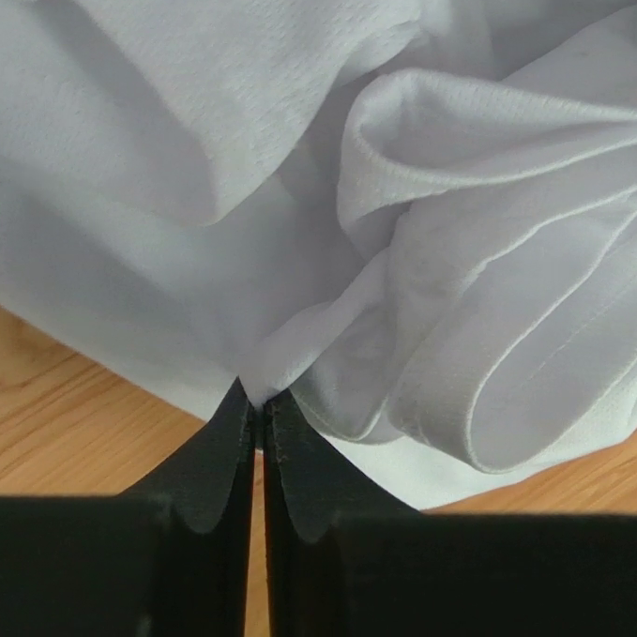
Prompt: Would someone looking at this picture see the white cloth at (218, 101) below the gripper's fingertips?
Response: no

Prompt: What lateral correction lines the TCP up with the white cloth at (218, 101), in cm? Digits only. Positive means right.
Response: -0.8

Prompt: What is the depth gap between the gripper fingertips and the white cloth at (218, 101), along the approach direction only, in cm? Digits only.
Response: 2.1

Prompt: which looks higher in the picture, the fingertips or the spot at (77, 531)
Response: the fingertips

